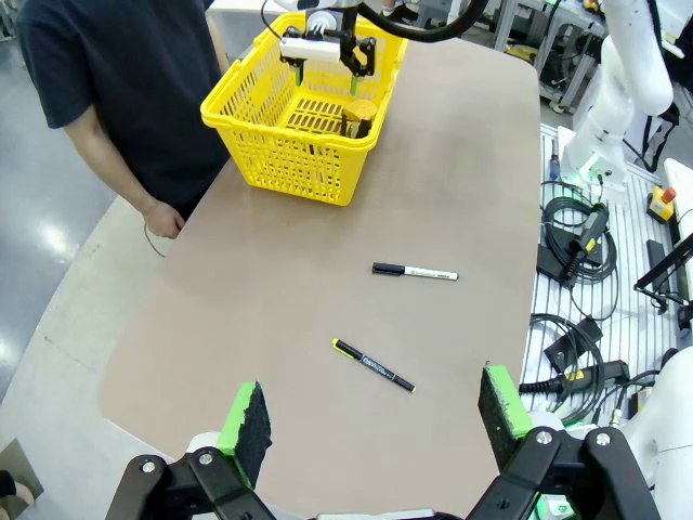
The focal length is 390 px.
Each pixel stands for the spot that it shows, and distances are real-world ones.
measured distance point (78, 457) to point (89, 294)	74 cm
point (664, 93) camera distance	57 cm
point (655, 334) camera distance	72 cm
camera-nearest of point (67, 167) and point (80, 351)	point (80, 351)
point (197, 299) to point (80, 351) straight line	127 cm
